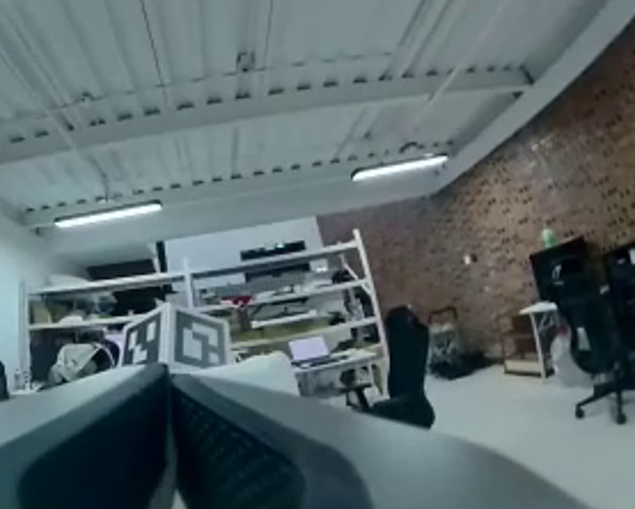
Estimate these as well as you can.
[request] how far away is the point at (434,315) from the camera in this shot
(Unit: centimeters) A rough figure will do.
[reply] around 556 centimeters
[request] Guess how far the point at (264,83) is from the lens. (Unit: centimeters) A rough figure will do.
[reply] around 240 centimeters
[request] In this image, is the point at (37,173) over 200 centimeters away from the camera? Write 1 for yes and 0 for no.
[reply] 1
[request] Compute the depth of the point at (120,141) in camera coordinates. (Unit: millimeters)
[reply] around 2177 millimeters
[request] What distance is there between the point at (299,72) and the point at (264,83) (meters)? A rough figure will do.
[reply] around 0.27 meters
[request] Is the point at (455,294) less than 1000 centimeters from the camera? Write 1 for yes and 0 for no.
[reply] 1
